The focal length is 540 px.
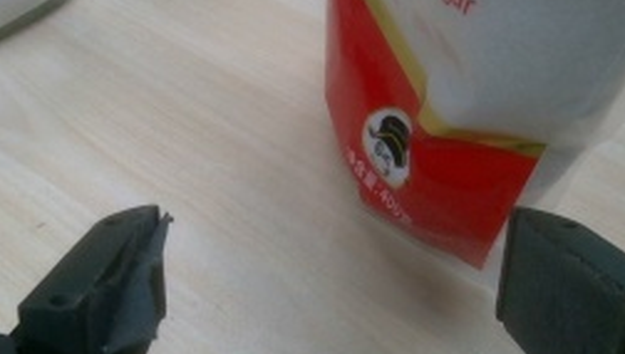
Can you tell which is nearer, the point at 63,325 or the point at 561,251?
the point at 63,325

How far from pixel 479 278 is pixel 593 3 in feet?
0.32

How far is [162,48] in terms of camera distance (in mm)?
232

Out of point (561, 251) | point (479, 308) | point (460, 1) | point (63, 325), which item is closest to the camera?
point (63, 325)

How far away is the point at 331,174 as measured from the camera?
0.19m

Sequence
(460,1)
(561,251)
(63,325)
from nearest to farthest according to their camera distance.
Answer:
1. (63,325)
2. (561,251)
3. (460,1)

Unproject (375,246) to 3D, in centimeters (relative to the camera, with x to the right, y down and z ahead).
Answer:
(2.0, 2.2, 17.4)

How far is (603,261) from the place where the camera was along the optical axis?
7.9cm

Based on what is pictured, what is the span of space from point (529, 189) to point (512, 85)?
2.9 centimetres

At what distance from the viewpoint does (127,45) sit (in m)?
0.23

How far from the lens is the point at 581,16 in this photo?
92mm

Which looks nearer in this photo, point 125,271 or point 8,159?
point 125,271

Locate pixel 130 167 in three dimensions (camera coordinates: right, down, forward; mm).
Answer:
(-65, -3, 188)

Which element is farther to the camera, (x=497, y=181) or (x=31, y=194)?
(x=31, y=194)

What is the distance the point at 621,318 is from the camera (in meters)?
0.07

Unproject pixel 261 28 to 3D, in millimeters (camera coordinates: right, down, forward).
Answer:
(-23, -67, 245)

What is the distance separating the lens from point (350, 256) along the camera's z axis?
17.0cm

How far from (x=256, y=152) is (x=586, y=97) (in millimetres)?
117

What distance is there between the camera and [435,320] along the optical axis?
0.520ft

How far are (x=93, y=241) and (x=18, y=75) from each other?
6.60 inches

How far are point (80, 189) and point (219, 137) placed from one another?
0.172 feet

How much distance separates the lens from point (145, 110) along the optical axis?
0.21m

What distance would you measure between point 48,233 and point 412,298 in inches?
4.58
